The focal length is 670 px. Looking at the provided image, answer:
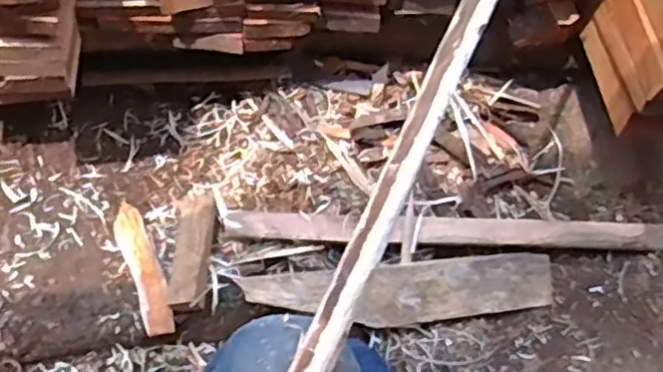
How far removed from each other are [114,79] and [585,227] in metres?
0.99

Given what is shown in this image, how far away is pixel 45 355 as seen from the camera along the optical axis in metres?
1.15

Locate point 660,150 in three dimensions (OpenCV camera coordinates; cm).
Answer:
(68.0, -7.4, 137.5)

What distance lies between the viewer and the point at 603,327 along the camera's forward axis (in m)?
1.31

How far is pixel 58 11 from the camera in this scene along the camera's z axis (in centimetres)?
95.2

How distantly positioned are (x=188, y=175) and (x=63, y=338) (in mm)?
372

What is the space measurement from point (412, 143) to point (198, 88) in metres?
0.96

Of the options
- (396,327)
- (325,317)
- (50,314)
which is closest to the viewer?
(325,317)

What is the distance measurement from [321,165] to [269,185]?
4.26 inches

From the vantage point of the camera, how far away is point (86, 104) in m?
1.31

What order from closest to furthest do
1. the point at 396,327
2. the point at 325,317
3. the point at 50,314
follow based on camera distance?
the point at 325,317 → the point at 50,314 → the point at 396,327

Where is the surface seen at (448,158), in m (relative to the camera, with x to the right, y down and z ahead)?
(0.236, -0.056, 1.348)

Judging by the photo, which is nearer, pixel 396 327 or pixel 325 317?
pixel 325 317

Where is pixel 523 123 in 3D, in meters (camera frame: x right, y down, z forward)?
(0.413, -0.135, 1.432)

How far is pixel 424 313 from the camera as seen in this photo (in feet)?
4.15

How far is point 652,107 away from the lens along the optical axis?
1.13 metres

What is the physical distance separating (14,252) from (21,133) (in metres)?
0.24

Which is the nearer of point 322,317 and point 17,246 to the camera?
point 322,317

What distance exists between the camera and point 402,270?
4.107ft

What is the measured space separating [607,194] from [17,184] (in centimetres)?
118.8

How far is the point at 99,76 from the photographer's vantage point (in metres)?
1.31

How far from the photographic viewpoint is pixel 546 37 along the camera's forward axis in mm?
1265

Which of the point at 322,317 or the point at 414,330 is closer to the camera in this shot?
the point at 322,317
